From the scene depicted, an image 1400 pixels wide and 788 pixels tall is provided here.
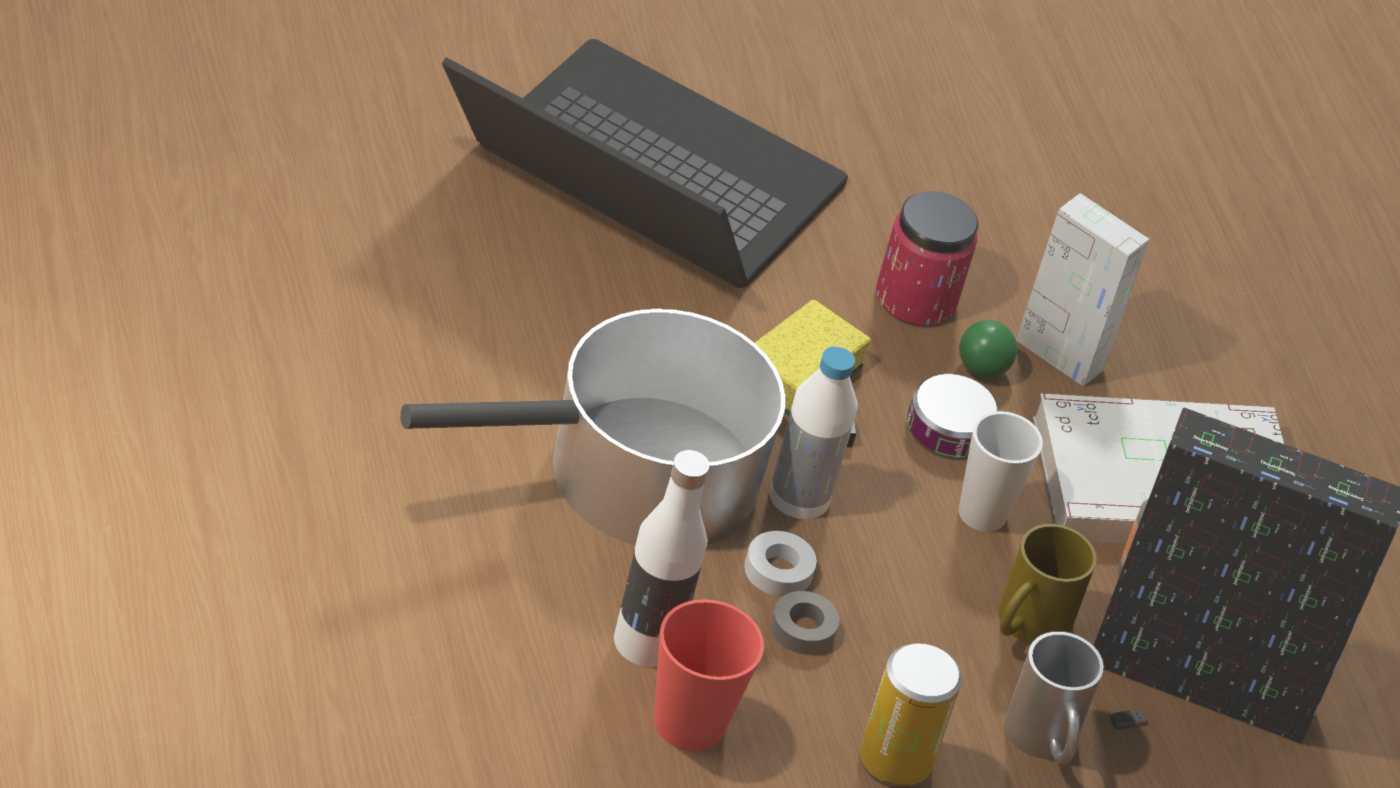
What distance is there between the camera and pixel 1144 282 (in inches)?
150.80

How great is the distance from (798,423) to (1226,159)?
77.5 cm

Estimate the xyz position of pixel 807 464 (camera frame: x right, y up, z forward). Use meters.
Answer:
(0.098, -0.065, 3.460)

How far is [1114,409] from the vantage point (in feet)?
11.947

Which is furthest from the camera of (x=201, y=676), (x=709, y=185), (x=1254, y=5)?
(x=1254, y=5)

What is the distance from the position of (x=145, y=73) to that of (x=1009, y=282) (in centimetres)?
89.1

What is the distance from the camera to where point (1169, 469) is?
3.262 metres

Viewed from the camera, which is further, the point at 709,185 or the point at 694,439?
the point at 709,185

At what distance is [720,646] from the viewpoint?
10.791ft

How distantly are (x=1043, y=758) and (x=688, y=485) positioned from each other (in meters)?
0.425

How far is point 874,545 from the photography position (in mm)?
3502

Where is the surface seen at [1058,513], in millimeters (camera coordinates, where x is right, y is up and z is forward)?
(338, -113, 3564)

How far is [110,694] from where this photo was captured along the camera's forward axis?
3.220 metres

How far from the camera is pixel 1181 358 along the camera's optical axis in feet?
12.332

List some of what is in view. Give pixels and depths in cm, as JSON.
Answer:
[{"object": "cup", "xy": [997, 468], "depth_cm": 347.0}]

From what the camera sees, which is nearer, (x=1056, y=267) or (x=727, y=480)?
(x=727, y=480)

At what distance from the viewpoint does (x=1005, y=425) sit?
11.528 feet

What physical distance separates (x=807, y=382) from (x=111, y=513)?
636mm
